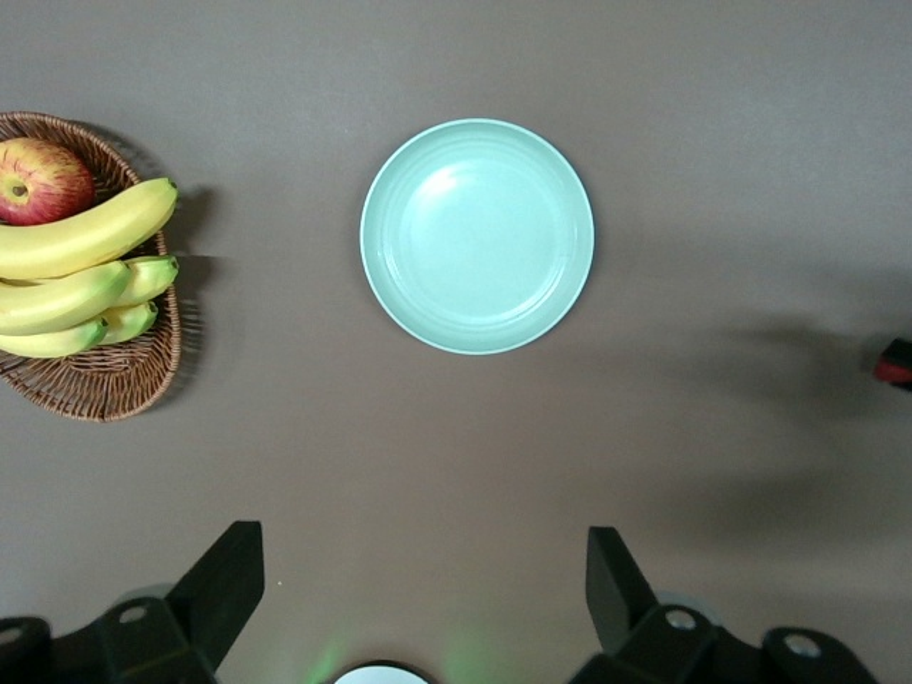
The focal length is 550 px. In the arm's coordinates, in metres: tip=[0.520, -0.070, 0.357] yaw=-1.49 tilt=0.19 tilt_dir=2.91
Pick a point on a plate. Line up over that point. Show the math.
Plate: at (479, 231)
Spot straight below the gripper: (471, 311)
Offset right in the image ≈ 0.008 m
Offset up in the image ≈ 0.073 m
Image right, in the arm's axes = (cos(yaw), sin(yaw)) = (cos(-1.49), sin(-1.49)) = (0.081, -0.997)
Image up, in the arm's axes = (-sin(yaw), cos(yaw)) = (0.997, 0.081)
Move = offset right × image right + offset up × image up = 0.008 × (0.081, -0.997) + 0.073 × (0.997, 0.081) = (0.073, -0.002) m
Goal = tip + move = (0.520, -0.070) + (0.073, -0.002) = (0.593, -0.072) m
Length of the move = √(0.073² + (-0.002)²) = 0.073 m
Already lined up (within 0.02 m)? 0.073 ≥ 0.02, so no
